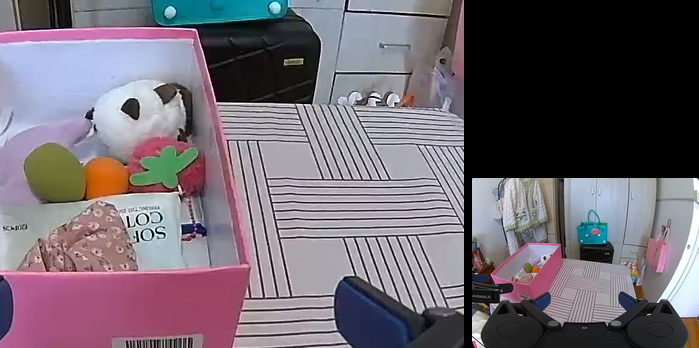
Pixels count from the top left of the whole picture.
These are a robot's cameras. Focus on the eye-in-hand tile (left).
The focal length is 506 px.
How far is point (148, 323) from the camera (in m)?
0.250
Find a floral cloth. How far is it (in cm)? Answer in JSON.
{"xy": [84, 246], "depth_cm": 30.0}
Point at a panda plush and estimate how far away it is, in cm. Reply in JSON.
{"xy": [142, 117], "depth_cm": 42.0}
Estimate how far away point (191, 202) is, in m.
0.404
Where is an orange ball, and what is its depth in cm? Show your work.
Position in the image: (106, 175)
Endpoints: (84, 179), (128, 177)
Apparent span = √((128 − 84)² + (179 − 177)²) = 44 px
Physical span ≈ 3.3 cm
Distance from the camera = focal length × physical span ÷ apparent span = 506 × 3.3 ÷ 44 = 37.9 cm
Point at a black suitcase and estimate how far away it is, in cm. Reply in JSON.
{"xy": [263, 61], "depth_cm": 104.6}
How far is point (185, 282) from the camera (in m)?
0.231
